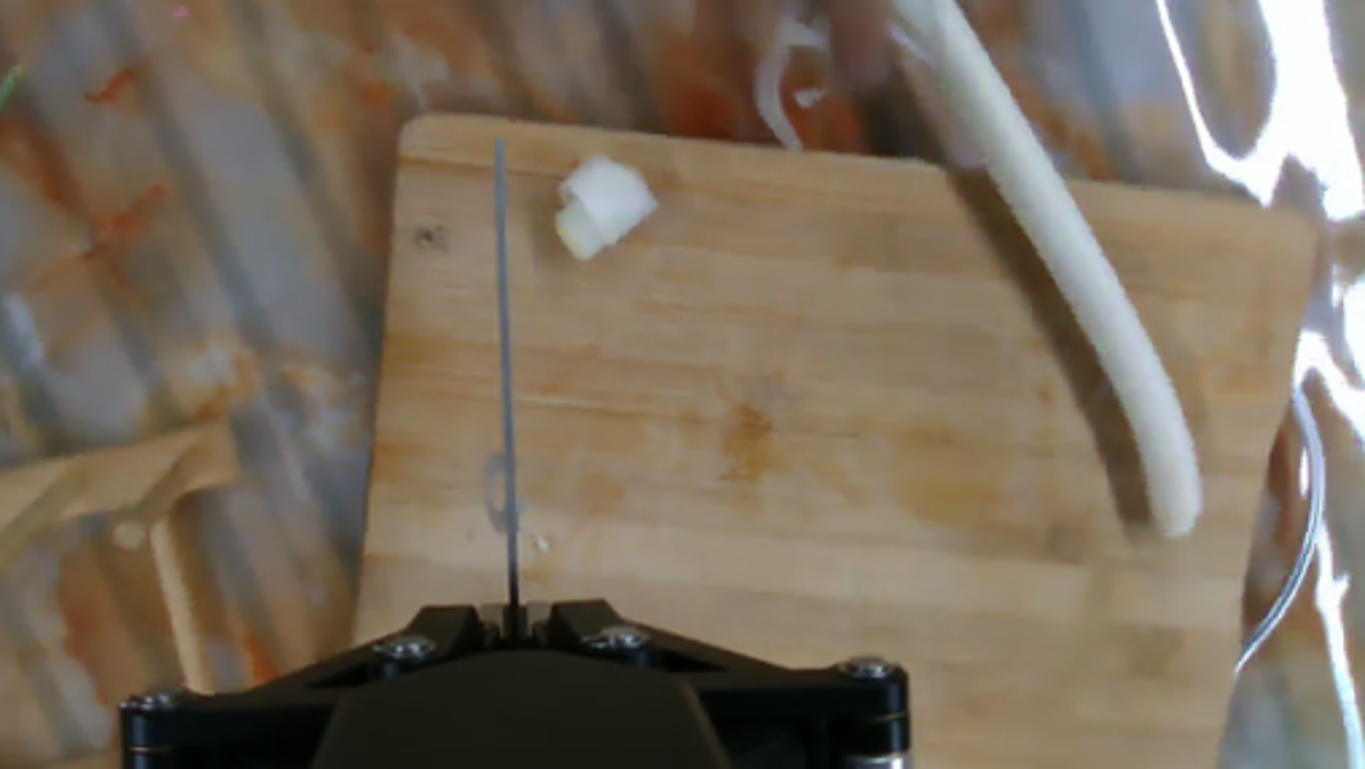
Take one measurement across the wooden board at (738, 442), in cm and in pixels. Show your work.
Actual size: about 33.0 cm
Endpoints: (381, 401), (1256, 503)
Size in the image = sqrt((1256 - 381)^2 + (503 - 401)^2) = 881 px
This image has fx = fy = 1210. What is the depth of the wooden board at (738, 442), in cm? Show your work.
Depth = focal length * actual size / size in the image = 1210 * 33.0 / 881 = 45.3 cm
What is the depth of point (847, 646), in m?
0.45
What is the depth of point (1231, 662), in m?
0.47
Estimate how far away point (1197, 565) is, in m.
0.46
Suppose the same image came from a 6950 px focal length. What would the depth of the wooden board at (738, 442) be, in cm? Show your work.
Depth = focal length * actual size / size in the image = 6950 * 33.0 / 881 = 260.3 cm
